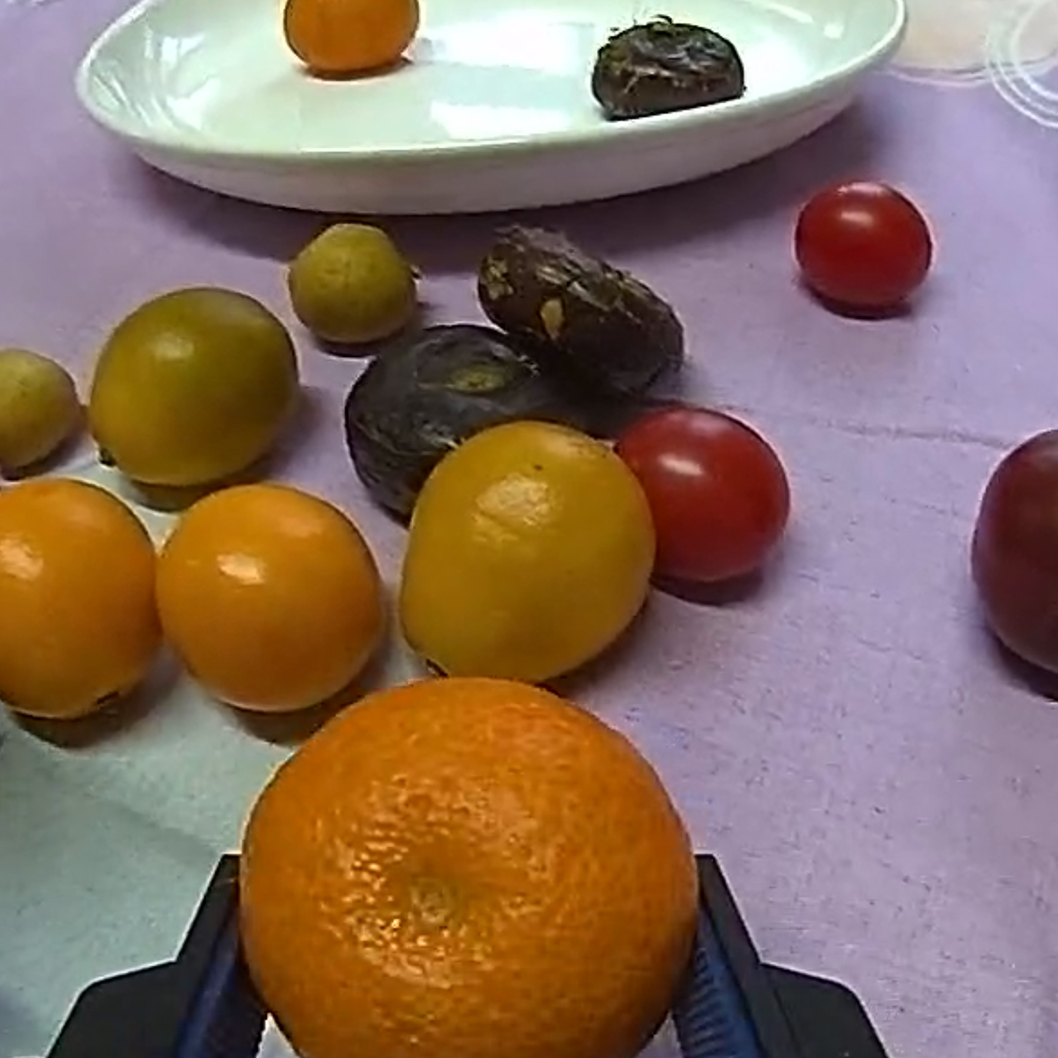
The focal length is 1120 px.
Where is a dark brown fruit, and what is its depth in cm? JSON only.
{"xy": [571, 306], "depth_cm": 19.1}
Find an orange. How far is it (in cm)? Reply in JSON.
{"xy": [470, 876], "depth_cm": 9.4}
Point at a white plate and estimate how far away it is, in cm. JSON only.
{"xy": [170, 94], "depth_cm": 33.0}
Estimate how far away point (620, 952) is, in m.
0.094
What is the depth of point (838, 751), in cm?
16.0
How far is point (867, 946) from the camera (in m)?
0.139
